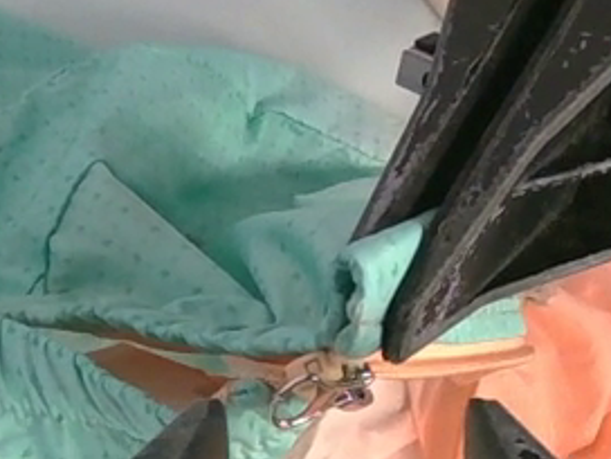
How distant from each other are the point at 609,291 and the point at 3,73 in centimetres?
29.4

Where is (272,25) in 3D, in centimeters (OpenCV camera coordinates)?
(-1.5, -9.9, 48.5)

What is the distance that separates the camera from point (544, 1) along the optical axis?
0.564 feet

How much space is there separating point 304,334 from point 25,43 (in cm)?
27.9

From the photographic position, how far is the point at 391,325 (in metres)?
0.158

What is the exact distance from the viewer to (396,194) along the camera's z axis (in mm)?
163

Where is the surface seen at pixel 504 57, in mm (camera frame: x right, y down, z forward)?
(35, -30, 169)

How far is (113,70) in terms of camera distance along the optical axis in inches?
16.24

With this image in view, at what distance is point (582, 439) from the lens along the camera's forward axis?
454mm

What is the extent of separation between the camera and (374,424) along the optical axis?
0.419 metres

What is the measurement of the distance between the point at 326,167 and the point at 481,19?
0.873 ft

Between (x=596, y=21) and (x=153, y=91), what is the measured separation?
10.94 inches

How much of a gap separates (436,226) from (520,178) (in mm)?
20

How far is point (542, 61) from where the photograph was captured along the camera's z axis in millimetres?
165

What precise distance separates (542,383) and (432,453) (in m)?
0.067

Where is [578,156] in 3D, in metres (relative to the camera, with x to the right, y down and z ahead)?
(0.053, -0.014, 0.185)

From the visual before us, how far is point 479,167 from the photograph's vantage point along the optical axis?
16.0 cm

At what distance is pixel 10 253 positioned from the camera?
0.357 metres
